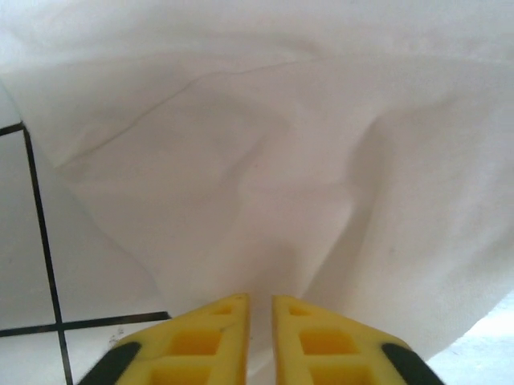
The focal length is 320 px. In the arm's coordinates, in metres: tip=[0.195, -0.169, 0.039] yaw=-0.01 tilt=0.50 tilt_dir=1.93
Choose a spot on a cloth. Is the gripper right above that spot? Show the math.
Cloth: pixel (309, 150)
Going straight down, the gripper lands at: (275, 280)
Error right in the picture ~ 0.013 m
Error up in the picture ~ 0.051 m
Picture right, in the arm's axes = (cos(yaw), sin(yaw)) = (cos(-0.01), sin(-0.01)) = (1.000, -0.010)
Picture up, in the arm's axes = (-sin(yaw), cos(yaw)) = (0.010, 1.000)
Move = error right * picture right + error up * picture up = 0.013 * (1.000, -0.010) + 0.051 * (0.010, 1.000) = (0.014, 0.051) m
Target = tip + move = (0.195, -0.169) + (0.014, 0.051) = (0.209, -0.118) m
Length of the move = sqrt(0.014**2 + 0.051**2) = 0.053 m
Lined up (within 0.02 m)? 0.053 >= 0.02, so no
